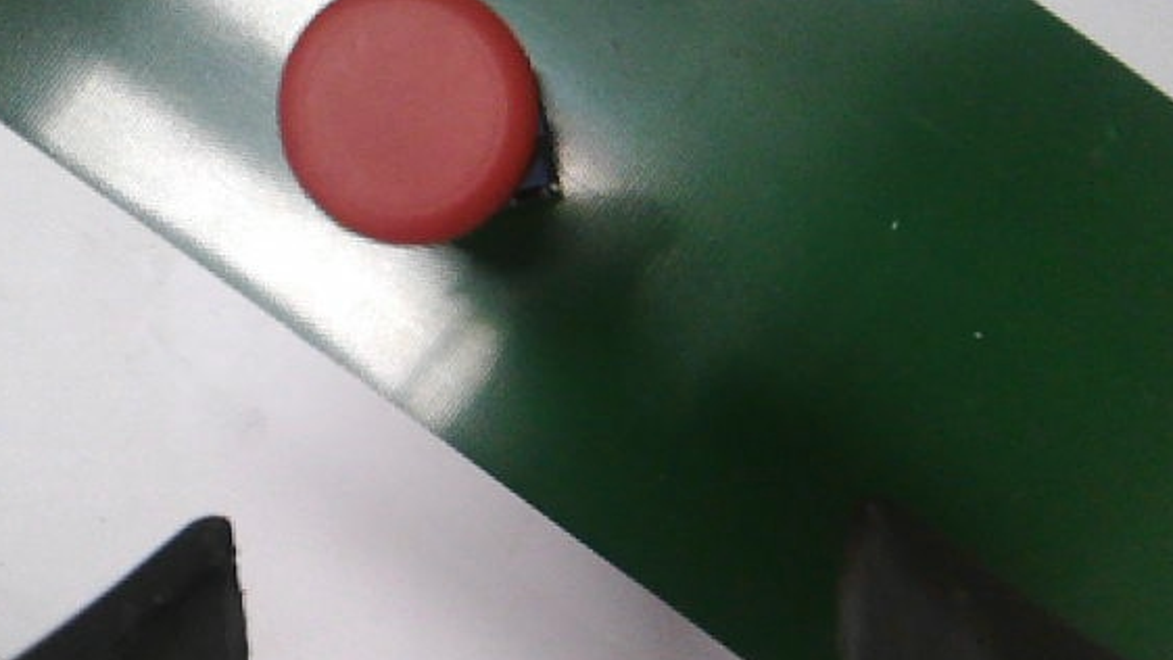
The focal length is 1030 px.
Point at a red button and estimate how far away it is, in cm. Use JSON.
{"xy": [410, 86], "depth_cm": 11.8}
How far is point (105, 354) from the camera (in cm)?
29.7
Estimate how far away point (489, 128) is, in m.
0.117
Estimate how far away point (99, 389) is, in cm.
29.8
